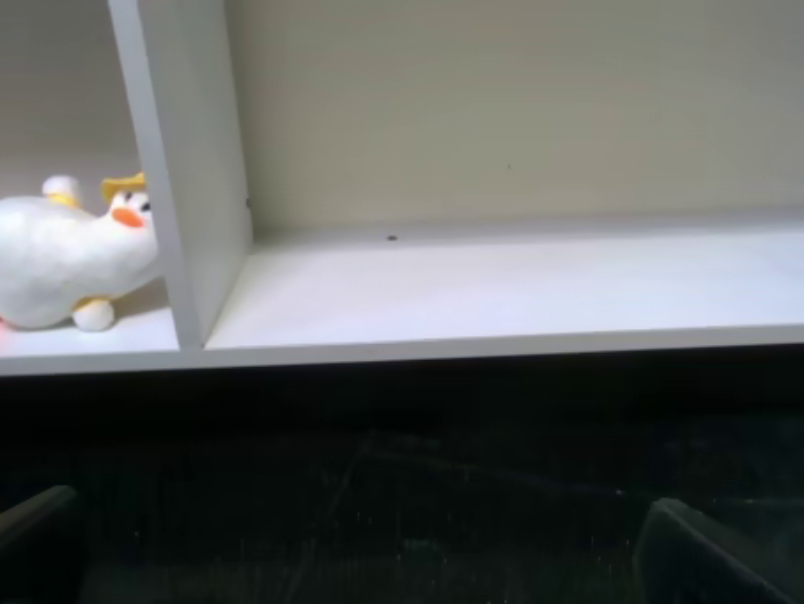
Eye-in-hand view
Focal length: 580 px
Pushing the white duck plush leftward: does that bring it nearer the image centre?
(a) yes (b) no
b
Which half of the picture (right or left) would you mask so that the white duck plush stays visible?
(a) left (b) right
b
